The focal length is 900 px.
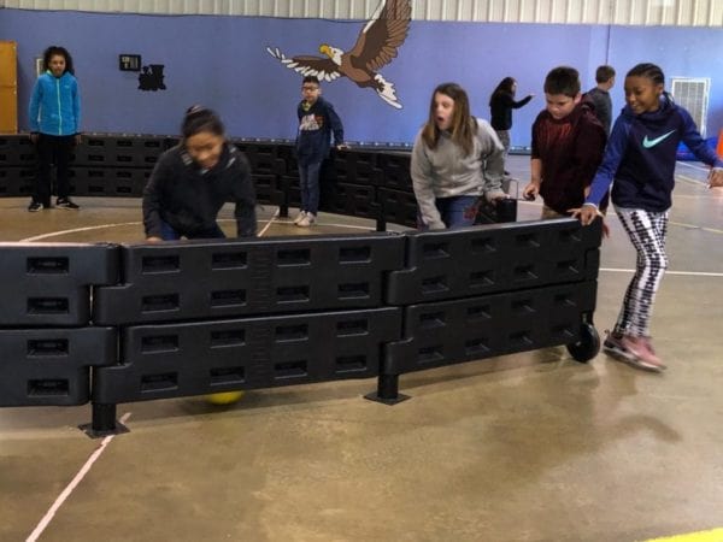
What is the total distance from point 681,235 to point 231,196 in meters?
7.27

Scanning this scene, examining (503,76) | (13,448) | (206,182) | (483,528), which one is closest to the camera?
(483,528)

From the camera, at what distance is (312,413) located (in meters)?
4.46

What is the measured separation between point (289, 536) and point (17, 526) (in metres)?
0.97

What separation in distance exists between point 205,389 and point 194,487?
68 centimetres

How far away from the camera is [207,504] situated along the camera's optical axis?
344 cm

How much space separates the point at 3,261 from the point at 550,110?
325 centimetres

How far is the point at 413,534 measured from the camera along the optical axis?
3238 millimetres

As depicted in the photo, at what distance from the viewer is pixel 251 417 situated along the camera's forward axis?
4.38 metres

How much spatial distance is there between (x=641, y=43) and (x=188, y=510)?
19727 mm

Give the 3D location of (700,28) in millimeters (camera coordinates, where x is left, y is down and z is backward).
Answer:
(-7808, -5589, -20641)

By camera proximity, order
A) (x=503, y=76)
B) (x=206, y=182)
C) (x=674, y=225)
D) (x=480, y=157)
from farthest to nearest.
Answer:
(x=503, y=76)
(x=674, y=225)
(x=480, y=157)
(x=206, y=182)

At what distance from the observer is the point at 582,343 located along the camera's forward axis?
5.39 metres

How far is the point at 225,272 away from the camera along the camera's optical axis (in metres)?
4.14

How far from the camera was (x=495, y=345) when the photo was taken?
4.91 m

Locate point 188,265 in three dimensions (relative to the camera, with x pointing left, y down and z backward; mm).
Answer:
(786, -25, -4074)

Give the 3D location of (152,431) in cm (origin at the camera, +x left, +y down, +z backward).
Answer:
(97, 74, -415)

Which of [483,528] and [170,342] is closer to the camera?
[483,528]

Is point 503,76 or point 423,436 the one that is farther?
point 503,76

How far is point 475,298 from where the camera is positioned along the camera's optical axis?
15.7 ft

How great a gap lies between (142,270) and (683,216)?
9951 millimetres

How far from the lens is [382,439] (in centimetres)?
415
